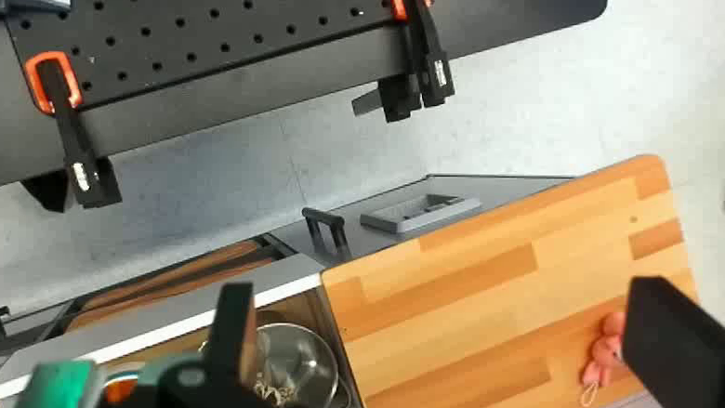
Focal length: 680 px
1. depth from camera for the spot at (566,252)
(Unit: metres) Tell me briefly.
The distance between the lens and the spot at (566,252) is 0.737 metres.
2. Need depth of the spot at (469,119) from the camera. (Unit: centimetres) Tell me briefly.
Looking through the camera, the spot at (469,119) is about 140.3 centimetres away.
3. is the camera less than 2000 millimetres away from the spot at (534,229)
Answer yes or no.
Yes.
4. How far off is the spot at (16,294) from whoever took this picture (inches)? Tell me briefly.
The spot at (16,294) lies at roughly 46.4 inches from the camera.
